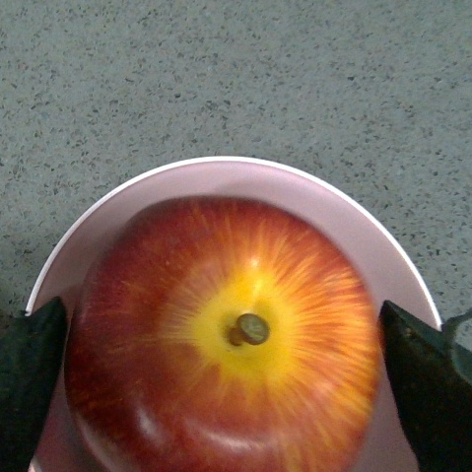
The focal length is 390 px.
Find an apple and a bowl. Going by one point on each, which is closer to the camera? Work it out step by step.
Apple: at (225, 346), depth ≈ 8.0 cm
Bowl: at (391, 277), depth ≈ 11.9 cm
Comparison: 8.0 < 11.9
Answer: apple
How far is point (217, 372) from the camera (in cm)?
7.8
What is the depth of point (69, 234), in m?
0.111
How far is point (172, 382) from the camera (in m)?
0.077
